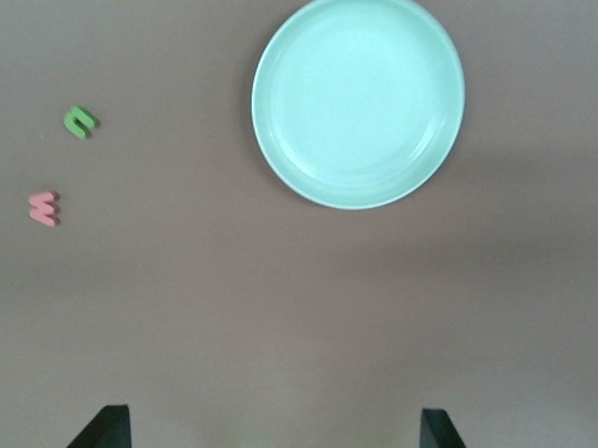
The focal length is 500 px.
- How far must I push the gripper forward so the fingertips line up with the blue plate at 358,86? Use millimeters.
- 328 millimeters.
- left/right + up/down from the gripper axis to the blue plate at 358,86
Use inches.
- Right by 2.3 inches / up by 6.7 inches.
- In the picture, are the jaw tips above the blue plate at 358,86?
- No.
